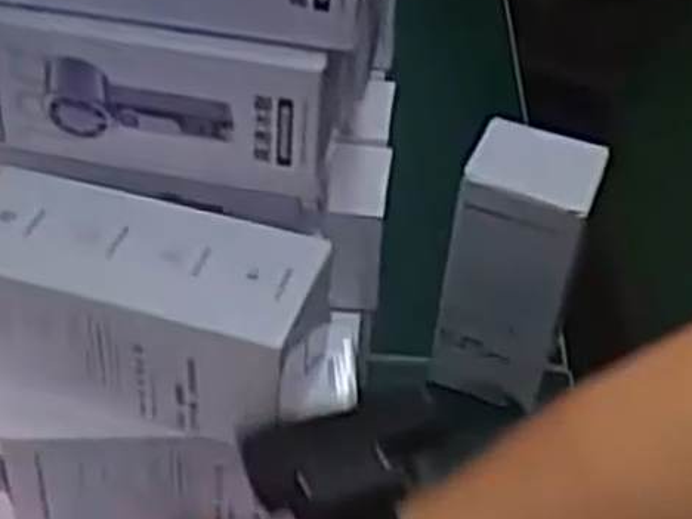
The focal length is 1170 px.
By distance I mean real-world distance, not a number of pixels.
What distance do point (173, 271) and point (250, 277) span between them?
0.105ft

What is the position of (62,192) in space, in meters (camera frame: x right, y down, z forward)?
(-0.126, -0.030, 0.527)

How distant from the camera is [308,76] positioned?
1.618ft

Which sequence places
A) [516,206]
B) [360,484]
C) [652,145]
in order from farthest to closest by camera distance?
1. [652,145]
2. [516,206]
3. [360,484]

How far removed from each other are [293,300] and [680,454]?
184 millimetres

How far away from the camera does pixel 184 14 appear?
48.5 cm

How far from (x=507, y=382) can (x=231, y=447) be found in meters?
0.242

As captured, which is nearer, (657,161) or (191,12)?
(191,12)

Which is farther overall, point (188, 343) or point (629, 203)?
point (629, 203)

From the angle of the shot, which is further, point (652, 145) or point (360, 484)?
point (652, 145)

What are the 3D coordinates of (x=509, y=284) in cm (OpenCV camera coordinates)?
(9.4, 1.4, 67.1)

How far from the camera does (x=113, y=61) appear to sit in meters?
0.496

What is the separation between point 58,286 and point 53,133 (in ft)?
0.262

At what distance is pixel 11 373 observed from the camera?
0.536 metres

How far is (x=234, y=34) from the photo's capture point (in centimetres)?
48.8

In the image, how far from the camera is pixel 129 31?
488 millimetres

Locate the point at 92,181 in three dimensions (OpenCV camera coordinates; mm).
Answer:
(-116, -36, 540)

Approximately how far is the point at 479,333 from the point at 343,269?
10.0 cm

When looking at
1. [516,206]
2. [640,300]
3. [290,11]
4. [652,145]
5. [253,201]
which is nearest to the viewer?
[290,11]

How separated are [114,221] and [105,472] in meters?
0.117

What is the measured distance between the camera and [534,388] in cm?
71.8

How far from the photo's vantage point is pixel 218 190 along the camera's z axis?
540mm

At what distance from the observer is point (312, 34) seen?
1.598 ft
